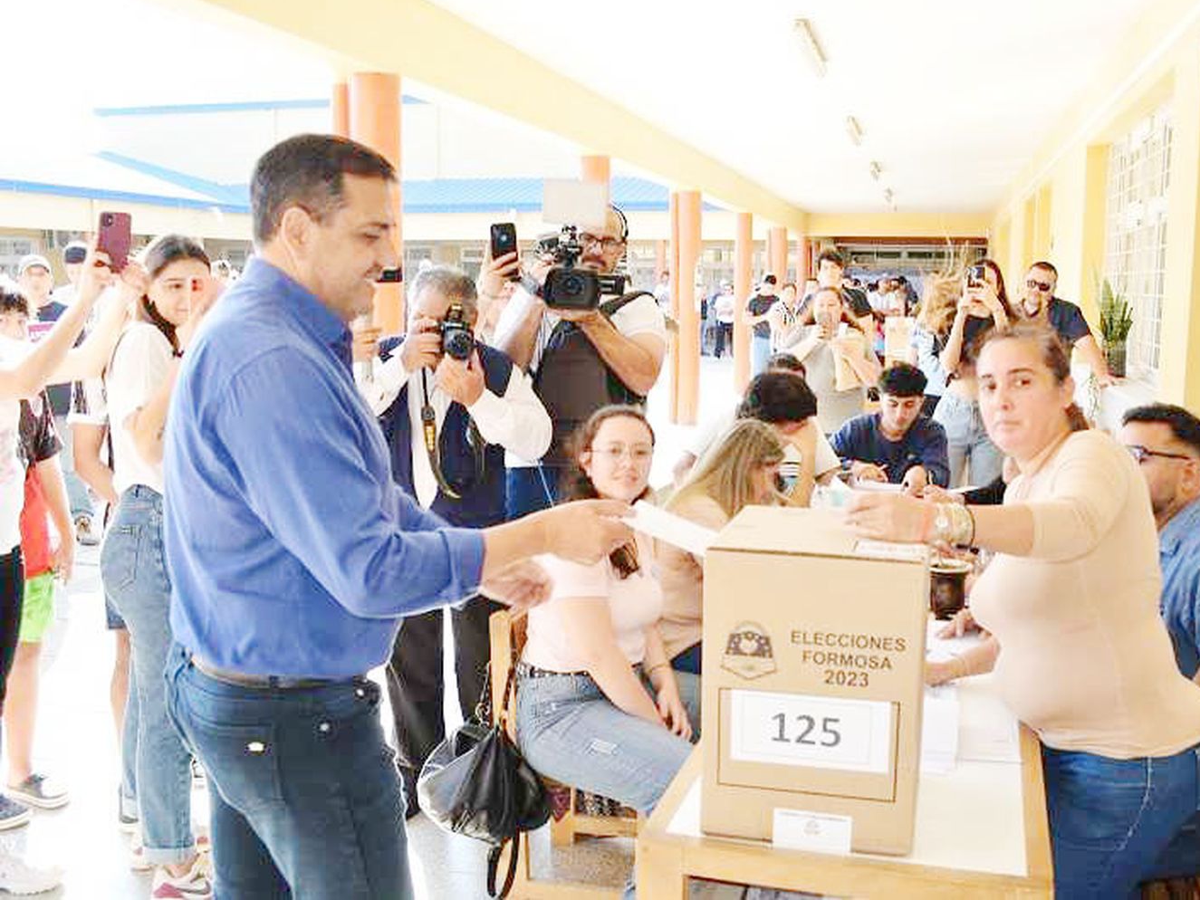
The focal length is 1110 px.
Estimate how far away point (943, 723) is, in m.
1.646
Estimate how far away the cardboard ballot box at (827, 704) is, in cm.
119.6
